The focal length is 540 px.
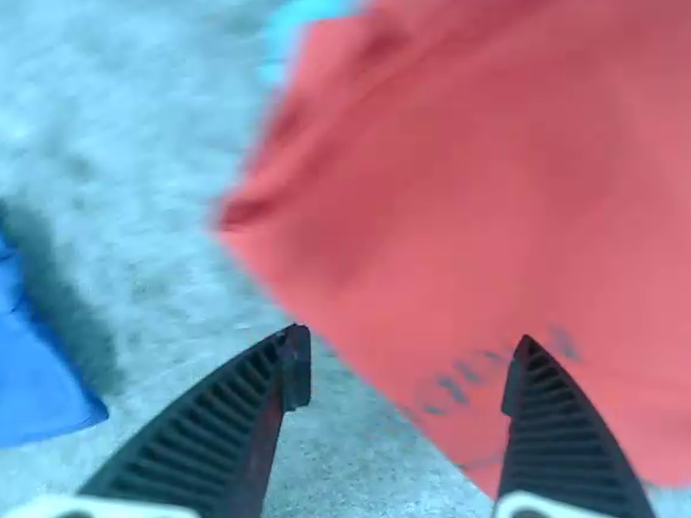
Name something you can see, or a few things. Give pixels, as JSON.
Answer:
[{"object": "red shirt", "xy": [491, 184]}]

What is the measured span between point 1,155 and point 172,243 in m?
0.069

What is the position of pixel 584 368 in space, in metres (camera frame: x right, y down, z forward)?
(0.073, 0.033, 0.167)

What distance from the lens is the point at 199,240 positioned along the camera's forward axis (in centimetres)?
21.1

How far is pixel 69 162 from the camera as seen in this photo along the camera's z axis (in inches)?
7.78

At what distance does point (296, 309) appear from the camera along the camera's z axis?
0.464ft

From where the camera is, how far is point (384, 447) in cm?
25.6

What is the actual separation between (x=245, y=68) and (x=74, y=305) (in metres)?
0.124

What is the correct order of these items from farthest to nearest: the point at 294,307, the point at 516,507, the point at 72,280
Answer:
the point at 72,280 → the point at 294,307 → the point at 516,507

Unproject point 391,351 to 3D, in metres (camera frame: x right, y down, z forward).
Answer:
(0.014, 0.027, 0.160)

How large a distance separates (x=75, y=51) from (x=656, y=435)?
22.9 cm

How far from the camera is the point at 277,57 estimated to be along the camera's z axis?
0.594ft

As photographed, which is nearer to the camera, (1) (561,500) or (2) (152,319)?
(1) (561,500)

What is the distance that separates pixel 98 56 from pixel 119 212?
57mm

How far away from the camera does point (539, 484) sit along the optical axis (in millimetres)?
85

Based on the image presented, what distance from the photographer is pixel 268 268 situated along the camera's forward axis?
134 millimetres

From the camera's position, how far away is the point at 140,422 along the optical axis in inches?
9.95

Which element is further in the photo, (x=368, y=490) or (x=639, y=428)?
(x=368, y=490)
